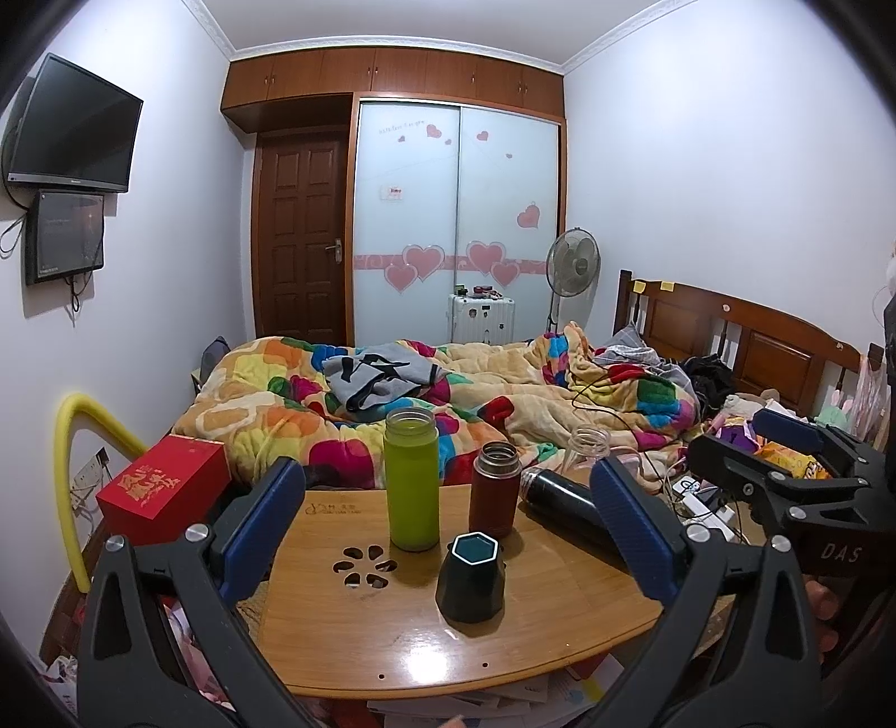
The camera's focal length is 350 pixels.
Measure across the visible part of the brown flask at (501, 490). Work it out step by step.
True span ≈ 5.8 cm
Edges: (471, 487), (518, 493)
Span in the image = √((518 − 471)² + (493 − 487)²) = 47 px
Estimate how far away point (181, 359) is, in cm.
156.1
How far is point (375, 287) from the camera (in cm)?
230.5
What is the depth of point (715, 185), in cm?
102.0
